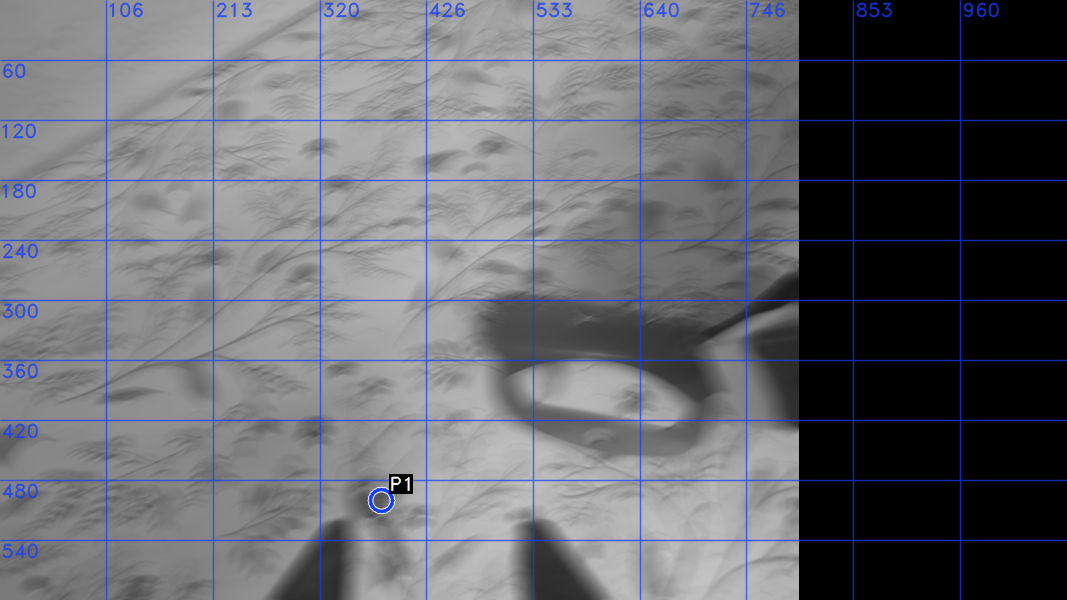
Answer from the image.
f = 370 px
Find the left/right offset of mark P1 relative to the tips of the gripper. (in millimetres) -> left: 29
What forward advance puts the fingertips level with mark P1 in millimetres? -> 92
